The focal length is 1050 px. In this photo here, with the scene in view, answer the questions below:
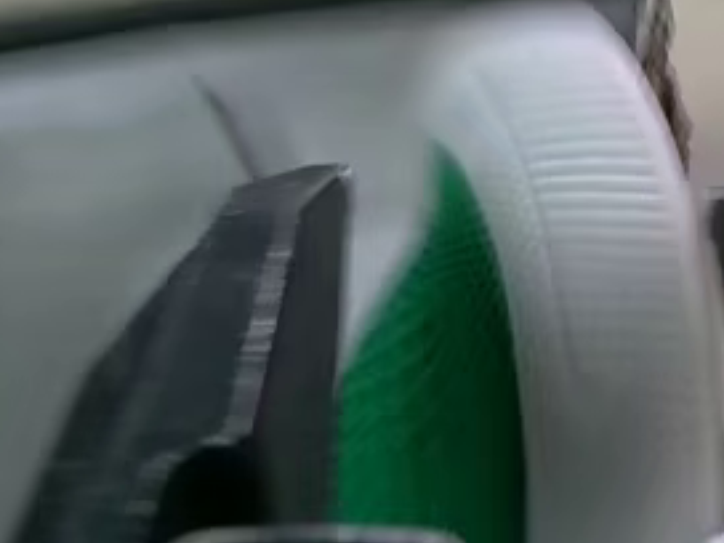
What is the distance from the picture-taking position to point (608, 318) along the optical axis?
10.3 cm

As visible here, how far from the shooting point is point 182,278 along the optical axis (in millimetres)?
77

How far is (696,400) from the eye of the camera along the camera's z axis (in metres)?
0.105

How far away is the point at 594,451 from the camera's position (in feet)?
0.337

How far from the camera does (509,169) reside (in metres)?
0.113

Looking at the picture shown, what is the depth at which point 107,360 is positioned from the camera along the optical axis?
0.072 metres

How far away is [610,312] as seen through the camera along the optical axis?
0.103 m

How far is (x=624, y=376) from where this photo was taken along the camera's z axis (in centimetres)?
10.2

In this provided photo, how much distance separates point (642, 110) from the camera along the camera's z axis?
113mm
